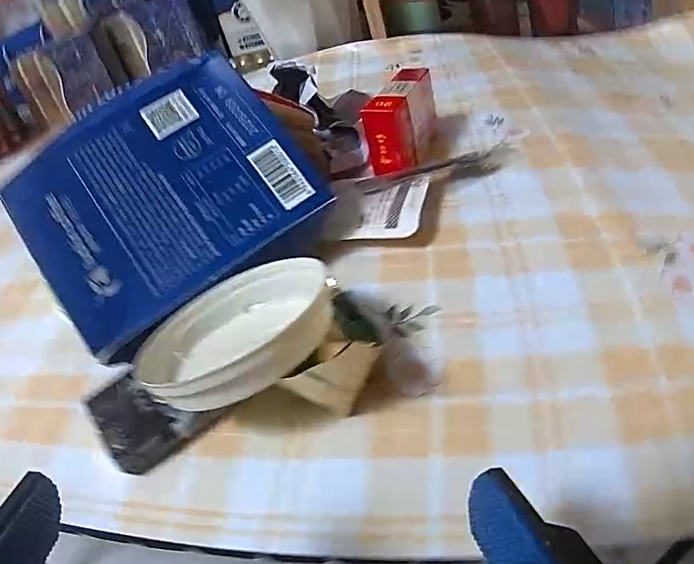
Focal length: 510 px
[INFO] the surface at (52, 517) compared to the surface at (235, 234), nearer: surface at (52, 517)
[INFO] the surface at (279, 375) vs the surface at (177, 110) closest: surface at (279, 375)
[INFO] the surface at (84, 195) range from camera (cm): 24.4
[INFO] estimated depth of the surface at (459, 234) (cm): 29.7
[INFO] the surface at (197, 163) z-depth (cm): 26.4
